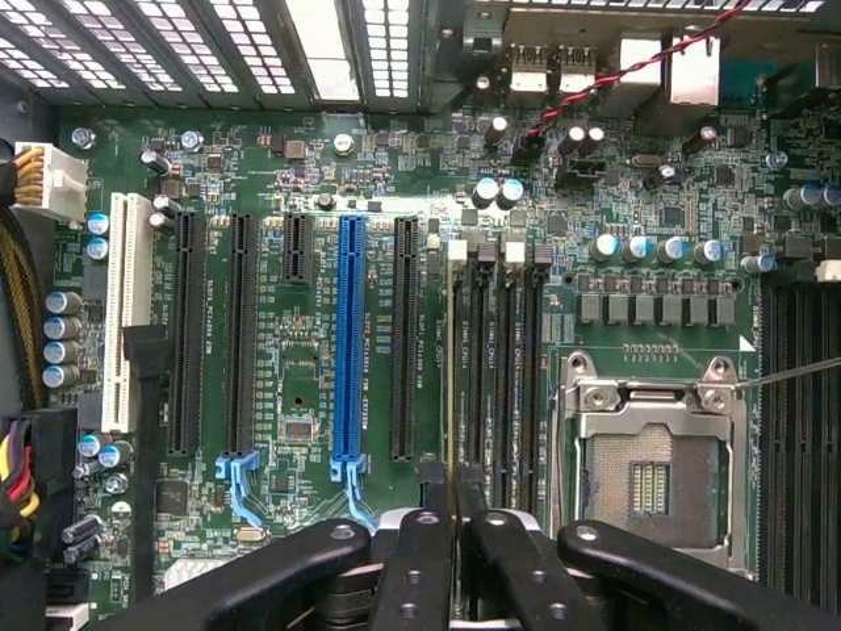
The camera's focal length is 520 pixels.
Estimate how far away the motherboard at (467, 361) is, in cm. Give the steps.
Actual size ≈ 26.9 cm
Edges: (57, 363), (760, 361)
Apparent size = √((760 - 57)² + (363 - 361)²) = 703 px
Distance from the camera = focal length × actual size / apparent size = 520 × 26.9 / 703 = 19.9 cm
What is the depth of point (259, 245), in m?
0.199
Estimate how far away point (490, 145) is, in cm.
20.2
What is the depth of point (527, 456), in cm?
19.6
